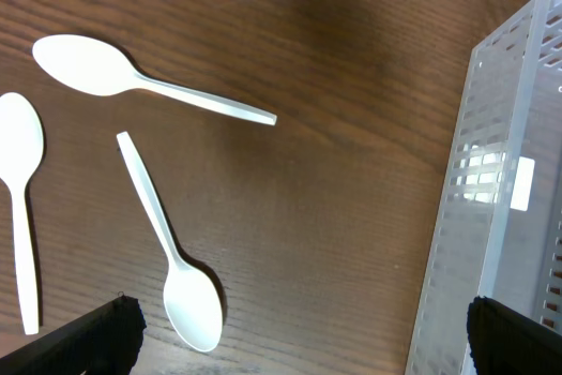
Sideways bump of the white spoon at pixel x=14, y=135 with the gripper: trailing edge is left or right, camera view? Right.
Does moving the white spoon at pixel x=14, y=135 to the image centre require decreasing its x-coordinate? No.
